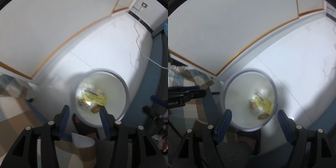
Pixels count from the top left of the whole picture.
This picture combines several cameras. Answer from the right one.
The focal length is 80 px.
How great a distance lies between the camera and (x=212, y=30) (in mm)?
263

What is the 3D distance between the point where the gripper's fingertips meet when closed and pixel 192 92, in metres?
0.133

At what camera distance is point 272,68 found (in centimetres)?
47.0

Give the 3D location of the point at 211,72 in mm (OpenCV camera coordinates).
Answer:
(-250, -74, 440)

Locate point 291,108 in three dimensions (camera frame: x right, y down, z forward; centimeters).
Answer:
(20.3, 12.6, 36.1)

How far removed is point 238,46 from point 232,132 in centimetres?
46.7

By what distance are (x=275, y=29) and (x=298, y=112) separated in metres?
0.516

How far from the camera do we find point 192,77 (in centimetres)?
35.7

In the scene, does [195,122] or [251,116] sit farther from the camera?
[251,116]

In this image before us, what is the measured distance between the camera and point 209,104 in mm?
361

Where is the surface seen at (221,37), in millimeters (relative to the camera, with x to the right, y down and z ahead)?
(-150, -226, 317)

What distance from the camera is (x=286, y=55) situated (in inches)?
17.95

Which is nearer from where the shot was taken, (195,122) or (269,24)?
(195,122)

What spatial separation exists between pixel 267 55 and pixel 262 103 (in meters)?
0.320

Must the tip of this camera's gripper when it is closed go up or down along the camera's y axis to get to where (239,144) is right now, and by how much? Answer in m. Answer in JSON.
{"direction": "down", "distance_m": 0.208}

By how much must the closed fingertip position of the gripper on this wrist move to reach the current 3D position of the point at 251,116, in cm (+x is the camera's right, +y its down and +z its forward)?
(-1.2, 11.4, 24.6)

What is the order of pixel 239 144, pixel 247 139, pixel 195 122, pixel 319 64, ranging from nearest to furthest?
pixel 195 122 < pixel 239 144 < pixel 247 139 < pixel 319 64

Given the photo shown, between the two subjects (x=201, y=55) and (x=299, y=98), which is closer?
(x=201, y=55)

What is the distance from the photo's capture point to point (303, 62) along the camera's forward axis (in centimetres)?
39.6

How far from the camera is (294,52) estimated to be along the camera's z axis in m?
0.441

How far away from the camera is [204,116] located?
263 mm

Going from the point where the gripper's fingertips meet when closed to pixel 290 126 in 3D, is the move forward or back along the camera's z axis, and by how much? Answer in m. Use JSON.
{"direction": "back", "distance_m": 0.057}

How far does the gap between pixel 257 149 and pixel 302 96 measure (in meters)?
0.379

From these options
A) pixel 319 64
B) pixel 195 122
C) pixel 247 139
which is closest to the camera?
pixel 195 122

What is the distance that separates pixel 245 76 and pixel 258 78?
0.048 m

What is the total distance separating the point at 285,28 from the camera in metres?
0.439

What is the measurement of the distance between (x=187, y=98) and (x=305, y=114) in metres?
0.466
